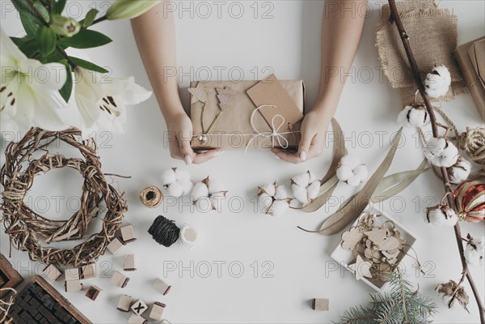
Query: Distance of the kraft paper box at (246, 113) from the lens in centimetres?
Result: 144 cm
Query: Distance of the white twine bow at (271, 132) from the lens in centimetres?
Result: 143 cm
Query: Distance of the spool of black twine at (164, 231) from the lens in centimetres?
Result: 145 cm
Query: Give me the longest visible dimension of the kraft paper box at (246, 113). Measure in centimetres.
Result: 23 cm
